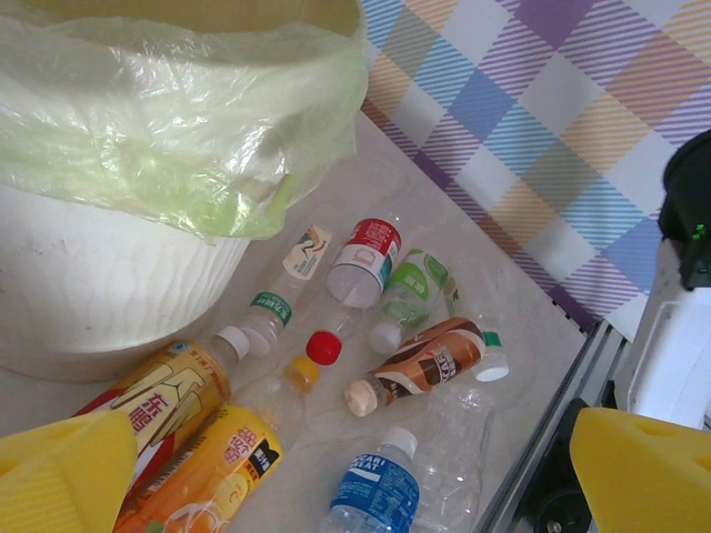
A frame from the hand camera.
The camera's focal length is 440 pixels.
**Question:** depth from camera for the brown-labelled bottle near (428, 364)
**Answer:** 17.2 in.

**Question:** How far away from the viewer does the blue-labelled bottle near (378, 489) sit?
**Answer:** 13.0 in.

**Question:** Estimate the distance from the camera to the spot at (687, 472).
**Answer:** 2.5 in.

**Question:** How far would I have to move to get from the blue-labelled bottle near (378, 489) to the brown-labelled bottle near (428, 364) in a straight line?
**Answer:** 5.6 in.

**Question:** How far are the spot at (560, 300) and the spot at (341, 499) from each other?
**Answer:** 23.1 in.

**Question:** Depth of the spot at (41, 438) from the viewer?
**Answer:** 3.0 in.

